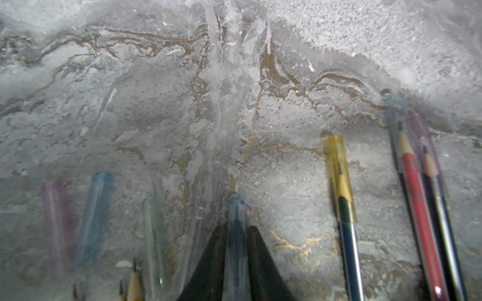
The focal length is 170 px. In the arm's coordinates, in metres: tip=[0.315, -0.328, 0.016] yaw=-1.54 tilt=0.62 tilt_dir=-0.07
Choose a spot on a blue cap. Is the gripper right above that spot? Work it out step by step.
Blue cap: pixel (235, 208)
Where the gripper would land: (237, 237)
Error right in the image ≈ -0.002 m
Error up in the image ≈ 0.015 m
Image right, in the arm's axes = (cos(yaw), sin(yaw)) = (cos(-1.54), sin(-1.54)) = (0.031, -1.000)
Image up, in the arm's axes = (-sin(yaw), cos(yaw)) = (1.000, 0.031)
Move = error right · image right + error up · image up = -0.002 · (0.031, -1.000) + 0.015 · (1.000, 0.031) = (0.015, 0.002) m
Goal = tip + move = (0.315, -0.328) + (0.015, 0.002) = (0.330, -0.326) m
Length of the move = √(0.015² + 0.002²) = 0.015 m
Lined up (within 0.02 m)? 0.015 < 0.02, so yes
